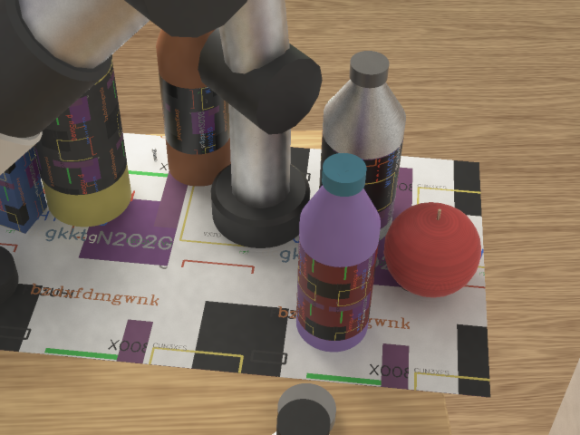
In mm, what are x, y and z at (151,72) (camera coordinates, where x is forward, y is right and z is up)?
(2367, -343, 358)

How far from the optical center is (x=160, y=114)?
225.9 cm

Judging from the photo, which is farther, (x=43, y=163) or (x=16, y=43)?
(x=43, y=163)

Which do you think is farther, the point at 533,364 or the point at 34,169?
the point at 533,364

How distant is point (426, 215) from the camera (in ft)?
2.50

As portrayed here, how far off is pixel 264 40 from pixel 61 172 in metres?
0.23

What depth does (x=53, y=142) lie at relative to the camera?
775mm

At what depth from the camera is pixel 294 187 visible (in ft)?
2.74

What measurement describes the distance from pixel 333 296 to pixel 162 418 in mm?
157

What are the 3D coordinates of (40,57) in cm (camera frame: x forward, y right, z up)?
(43.7, -11.4, 7.3)

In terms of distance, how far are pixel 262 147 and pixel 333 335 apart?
16.0 centimetres

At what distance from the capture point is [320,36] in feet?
8.15

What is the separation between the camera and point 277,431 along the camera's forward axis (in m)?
0.53

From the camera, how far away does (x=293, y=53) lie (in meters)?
0.71

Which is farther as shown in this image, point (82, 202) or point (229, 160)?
point (229, 160)

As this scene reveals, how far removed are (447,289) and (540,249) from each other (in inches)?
50.56

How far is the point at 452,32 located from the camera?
2.51m

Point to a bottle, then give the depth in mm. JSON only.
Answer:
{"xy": [368, 130], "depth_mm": 745}
